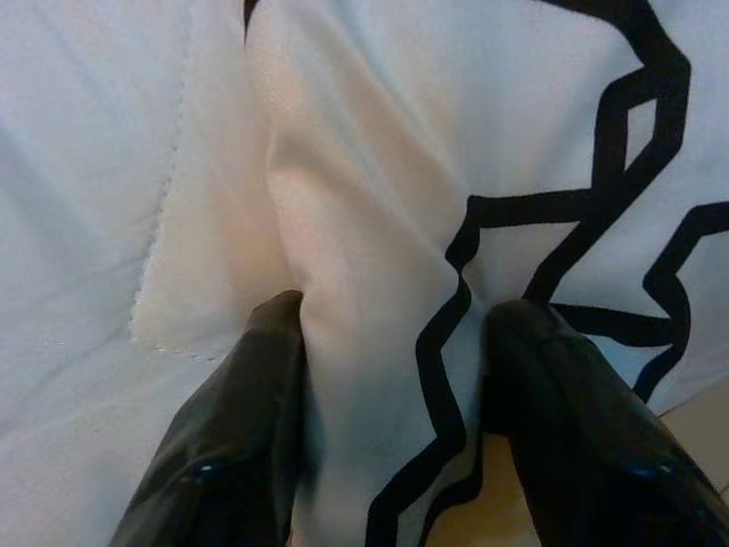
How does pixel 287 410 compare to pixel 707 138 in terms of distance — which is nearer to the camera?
pixel 287 410

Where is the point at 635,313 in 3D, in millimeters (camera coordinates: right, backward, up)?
(58, -101, -9)

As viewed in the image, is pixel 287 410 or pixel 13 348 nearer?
pixel 287 410

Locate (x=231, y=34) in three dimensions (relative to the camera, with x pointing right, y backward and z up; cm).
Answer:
(-2.5, -8.5, 4.4)

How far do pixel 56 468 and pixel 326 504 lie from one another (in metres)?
0.055

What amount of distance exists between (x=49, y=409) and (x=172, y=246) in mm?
40

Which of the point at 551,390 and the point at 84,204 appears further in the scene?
the point at 84,204

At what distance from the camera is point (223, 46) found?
3.37 inches

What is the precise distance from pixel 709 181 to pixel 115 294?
0.120 meters

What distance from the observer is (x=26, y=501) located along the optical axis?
3.48 inches

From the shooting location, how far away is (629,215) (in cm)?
9.3

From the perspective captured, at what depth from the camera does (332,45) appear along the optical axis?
69 mm

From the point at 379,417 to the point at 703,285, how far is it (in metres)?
0.079

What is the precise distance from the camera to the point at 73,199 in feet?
0.292

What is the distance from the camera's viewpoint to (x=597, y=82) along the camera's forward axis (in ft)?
0.272

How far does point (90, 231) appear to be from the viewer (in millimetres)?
90

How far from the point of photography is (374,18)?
0.226ft

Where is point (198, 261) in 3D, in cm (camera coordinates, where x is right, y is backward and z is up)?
(-3.4, -9.2, 0.2)

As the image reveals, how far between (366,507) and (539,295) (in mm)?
55

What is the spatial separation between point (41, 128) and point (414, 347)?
8.0 centimetres

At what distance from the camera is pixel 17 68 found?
8.5cm
